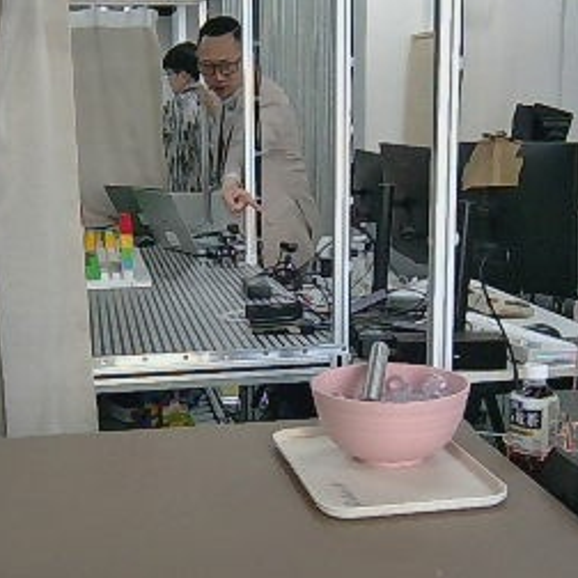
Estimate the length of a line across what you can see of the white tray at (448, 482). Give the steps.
Real size ≈ 25.4 cm
Opposite edges: (293, 468), (505, 493)
Size in pixels = √((505 - 293)² + (493 - 468)²) = 213 px
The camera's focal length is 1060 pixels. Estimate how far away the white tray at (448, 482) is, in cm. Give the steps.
Depth = focal length · real size / size in pixels = 1060 · 25.4 / 213 = 126.4 cm
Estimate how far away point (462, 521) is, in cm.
114.4
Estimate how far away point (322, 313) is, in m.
2.511
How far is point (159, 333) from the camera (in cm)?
236.3
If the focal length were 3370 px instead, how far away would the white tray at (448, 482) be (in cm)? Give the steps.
Depth = focal length · real size / size in pixels = 3370 · 25.4 / 213 = 401.9 cm
